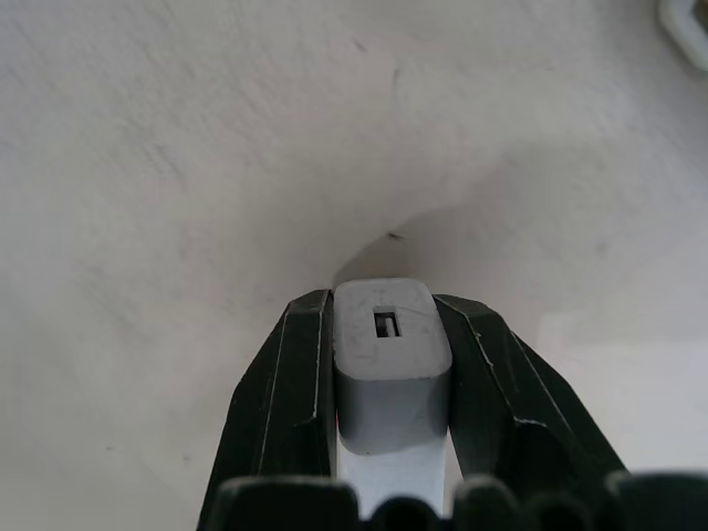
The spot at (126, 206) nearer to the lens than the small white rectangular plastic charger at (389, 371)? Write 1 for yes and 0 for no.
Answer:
0
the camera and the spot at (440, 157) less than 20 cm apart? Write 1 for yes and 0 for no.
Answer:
1
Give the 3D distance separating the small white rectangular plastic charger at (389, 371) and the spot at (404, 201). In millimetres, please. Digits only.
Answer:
42
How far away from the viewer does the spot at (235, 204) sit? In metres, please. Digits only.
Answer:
0.101
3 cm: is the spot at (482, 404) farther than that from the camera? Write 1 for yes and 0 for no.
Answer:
1
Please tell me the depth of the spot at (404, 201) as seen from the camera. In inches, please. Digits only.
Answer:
4.0
